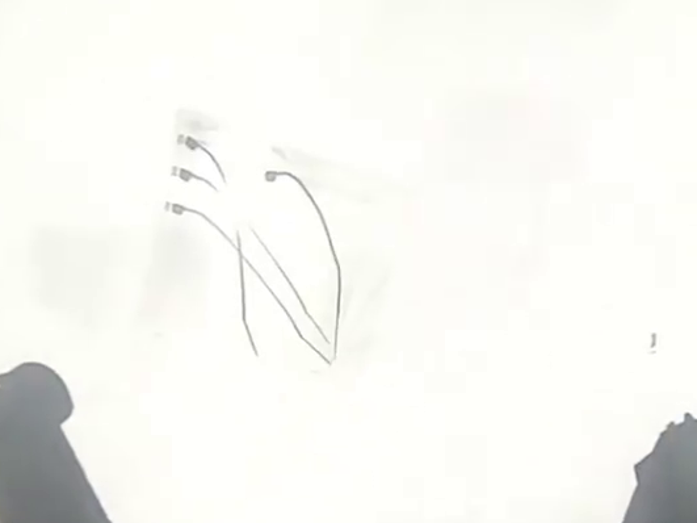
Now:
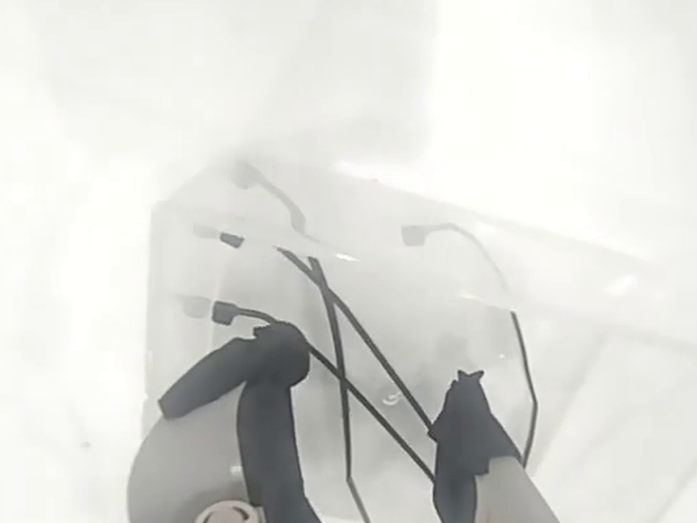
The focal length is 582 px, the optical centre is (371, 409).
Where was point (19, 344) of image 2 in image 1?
[38, 276]
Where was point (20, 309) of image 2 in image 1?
[41, 253]
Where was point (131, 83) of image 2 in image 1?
[108, 132]
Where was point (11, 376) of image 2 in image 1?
[31, 297]
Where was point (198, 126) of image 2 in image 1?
[141, 149]
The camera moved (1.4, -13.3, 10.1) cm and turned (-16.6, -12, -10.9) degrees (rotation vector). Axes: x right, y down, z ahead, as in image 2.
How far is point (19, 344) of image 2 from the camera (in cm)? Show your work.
Same point in image 1: (38, 276)
Lens distortion: small
With the camera's turn undone = (38, 276) rotated by (16.6, 12, 10.9) degrees = (201, 49)
Disparity in y = 49 - 344 = -295 px
Pixels from centre = 49 - 409 = -360 px
Depth = (focal length * move down - pixels from centre * move ahead) / disparity = (582 * (-13.3) - (-360) * 10.1) / (-295) = (-7740.6 - (-3636)) / (-295) = -4104.6 / (-295) = 13.9 cm
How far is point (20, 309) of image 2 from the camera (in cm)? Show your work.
Same point in image 1: (41, 253)
Lens distortion: small
With the camera's turn undone = (41, 253) rotated by (16.6, 12, 10.9) degrees = (205, 22)
Disparity in y = 22 - 309 = -287 px
Pixels from centre = 22 - 409 = -387 px
Depth = (focal length * move down - pixels from centre * move ahead) / disparity = (582 * (-13.3) - (-387) * 10.1) / (-287) = (-7740.6 - (-3908.7)) / (-287) = -3831.9 / (-287) = 13.4 cm
